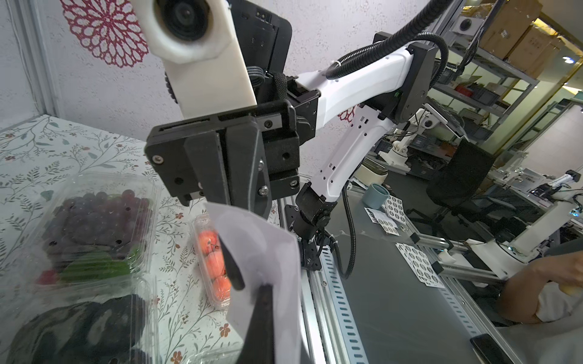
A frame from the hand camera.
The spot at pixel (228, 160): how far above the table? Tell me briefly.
It's 12.7 inches up.
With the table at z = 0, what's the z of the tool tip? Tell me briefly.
The drop is 11.5 inches.
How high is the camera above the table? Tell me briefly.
The camera is at 15.0 inches.
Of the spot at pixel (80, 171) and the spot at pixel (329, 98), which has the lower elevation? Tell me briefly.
The spot at pixel (80, 171) is lower.
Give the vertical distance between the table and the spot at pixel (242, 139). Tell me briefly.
Its height is 13.0 inches.
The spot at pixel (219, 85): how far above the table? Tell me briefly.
Its height is 13.7 inches.
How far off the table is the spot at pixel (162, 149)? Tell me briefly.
Its height is 12.1 inches.
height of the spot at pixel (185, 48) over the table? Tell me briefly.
Its height is 14.3 inches.
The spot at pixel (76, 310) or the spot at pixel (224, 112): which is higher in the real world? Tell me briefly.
The spot at pixel (224, 112) is higher.
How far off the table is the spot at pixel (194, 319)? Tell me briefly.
It's 0.0 inches up.
